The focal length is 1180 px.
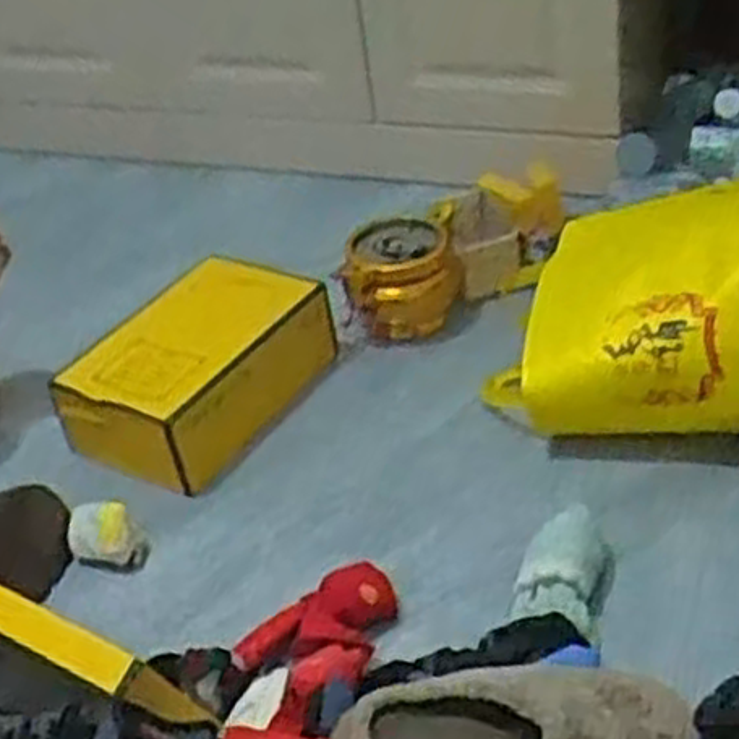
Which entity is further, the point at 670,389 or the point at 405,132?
the point at 405,132

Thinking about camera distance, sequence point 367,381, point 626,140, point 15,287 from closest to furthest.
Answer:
point 367,381, point 626,140, point 15,287

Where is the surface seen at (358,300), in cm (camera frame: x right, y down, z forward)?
(-1.2, -8.1, 138.7)

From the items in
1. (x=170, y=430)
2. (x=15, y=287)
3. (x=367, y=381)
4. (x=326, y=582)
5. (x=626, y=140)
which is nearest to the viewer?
(x=326, y=582)

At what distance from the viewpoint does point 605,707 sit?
2.827 feet

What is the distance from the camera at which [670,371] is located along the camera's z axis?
3.680ft

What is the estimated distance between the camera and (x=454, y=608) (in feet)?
3.543

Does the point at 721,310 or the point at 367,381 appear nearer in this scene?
the point at 721,310

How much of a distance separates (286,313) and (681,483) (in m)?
0.475

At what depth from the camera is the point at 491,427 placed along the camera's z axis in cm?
124.1

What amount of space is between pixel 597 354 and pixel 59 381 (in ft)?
1.932

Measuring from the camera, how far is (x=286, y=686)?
35.99 inches

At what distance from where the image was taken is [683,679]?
1.047 m

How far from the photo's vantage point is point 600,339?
1.136m

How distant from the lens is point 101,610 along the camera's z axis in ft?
3.780

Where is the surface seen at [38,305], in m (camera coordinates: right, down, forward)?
(-0.495, -0.096, 1.793)

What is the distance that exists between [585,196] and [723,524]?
660mm

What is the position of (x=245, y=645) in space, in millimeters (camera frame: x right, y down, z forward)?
(-108, 241, 1040)

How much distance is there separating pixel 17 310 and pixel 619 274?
1009mm

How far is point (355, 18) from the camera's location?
1545 mm

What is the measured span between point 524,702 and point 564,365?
17.07 inches

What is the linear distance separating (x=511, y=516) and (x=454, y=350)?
1.125 ft

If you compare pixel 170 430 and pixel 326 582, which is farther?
pixel 170 430
